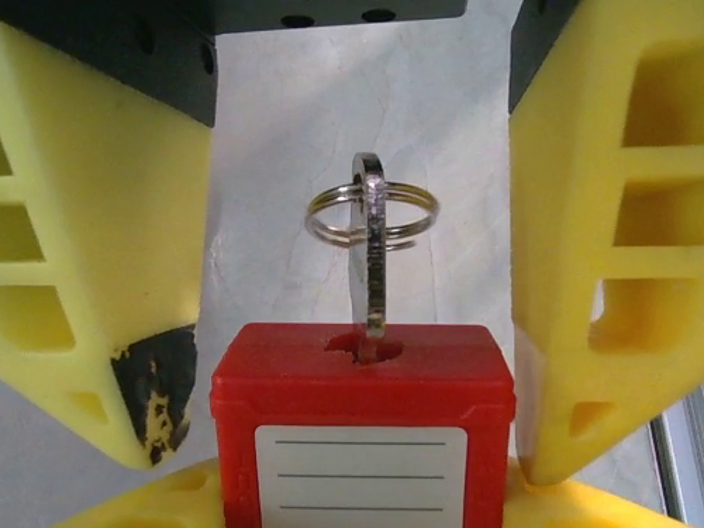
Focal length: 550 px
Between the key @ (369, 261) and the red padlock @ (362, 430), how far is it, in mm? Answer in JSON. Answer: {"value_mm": 21}
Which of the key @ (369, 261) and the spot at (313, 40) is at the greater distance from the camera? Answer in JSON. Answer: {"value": "spot at (313, 40)"}
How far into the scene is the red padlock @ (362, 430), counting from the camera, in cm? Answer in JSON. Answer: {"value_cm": 6.8}
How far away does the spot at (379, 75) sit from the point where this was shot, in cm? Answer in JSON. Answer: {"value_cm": 34.3}
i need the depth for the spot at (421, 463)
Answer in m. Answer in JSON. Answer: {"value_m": 0.068}
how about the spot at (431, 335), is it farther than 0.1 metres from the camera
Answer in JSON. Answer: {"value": false}
